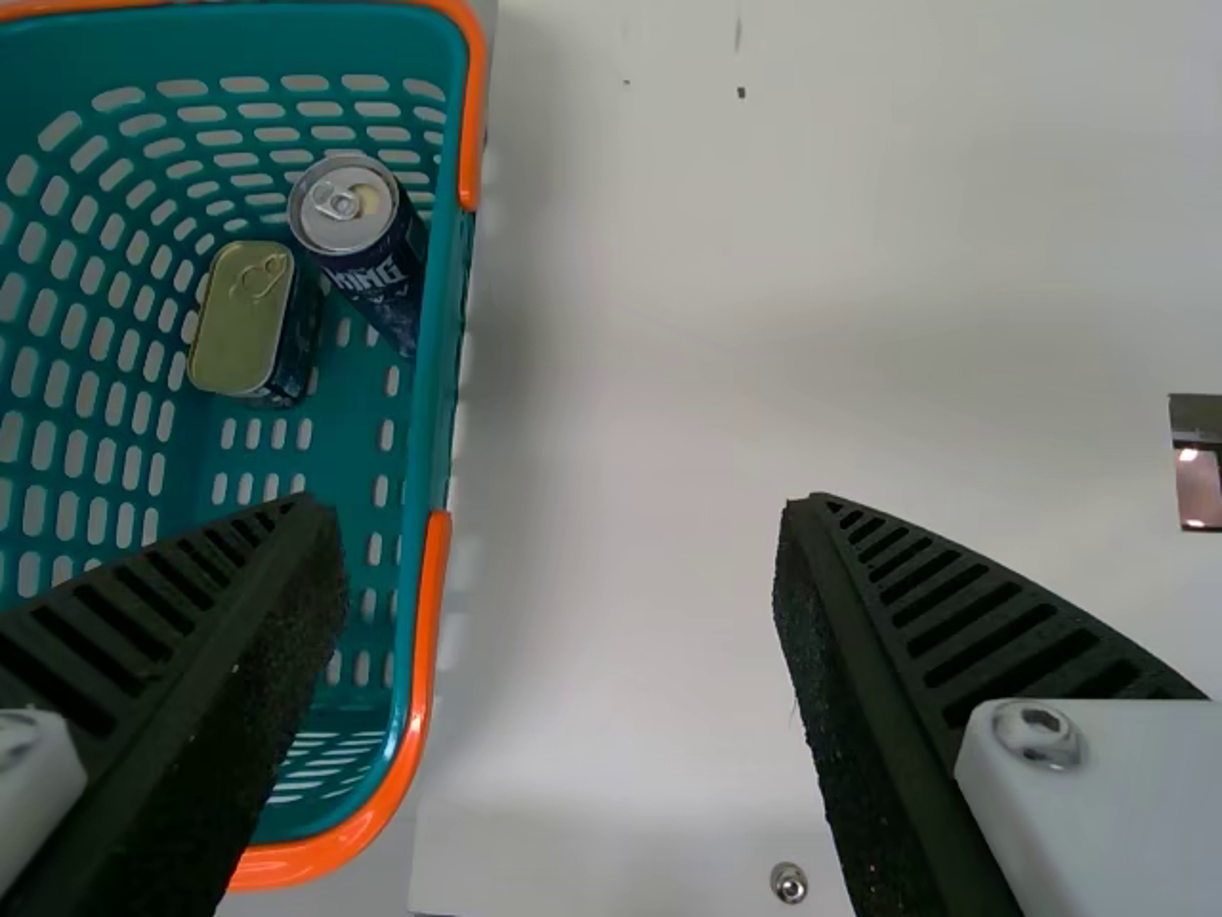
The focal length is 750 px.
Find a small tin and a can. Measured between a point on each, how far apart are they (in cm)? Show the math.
Small tin: pixel (256, 335), depth ≈ 45.3 cm
Can: pixel (354, 218), depth ≈ 35.2 cm
Difference in the image plane ≈ 10.3 cm
Depth difference = 45.3 − 35.2 = 10.1 cm
Total distance = √(difference in the image plane² + depth difference²) = √(10.3² + 10.1²) = 14.4 cm
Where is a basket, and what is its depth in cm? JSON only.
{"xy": [163, 125], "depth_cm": 41.6}
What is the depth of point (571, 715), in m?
0.31
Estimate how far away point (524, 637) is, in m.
0.32
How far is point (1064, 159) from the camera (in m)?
0.35
